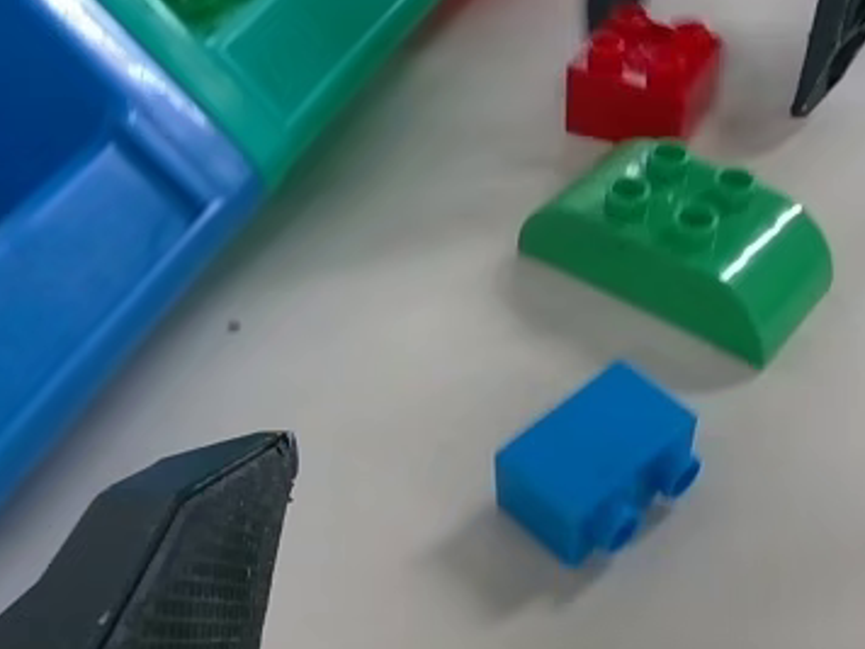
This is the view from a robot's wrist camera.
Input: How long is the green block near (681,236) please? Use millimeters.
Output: I make the green block near (681,236) about 58 millimeters.
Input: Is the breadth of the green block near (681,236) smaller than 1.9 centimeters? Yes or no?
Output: no
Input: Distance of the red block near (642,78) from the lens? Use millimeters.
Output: That's 238 millimeters.
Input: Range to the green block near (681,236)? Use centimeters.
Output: Roughly 19.3 centimeters.
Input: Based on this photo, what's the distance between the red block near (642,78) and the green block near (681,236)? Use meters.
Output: Best guess: 0.066 meters.
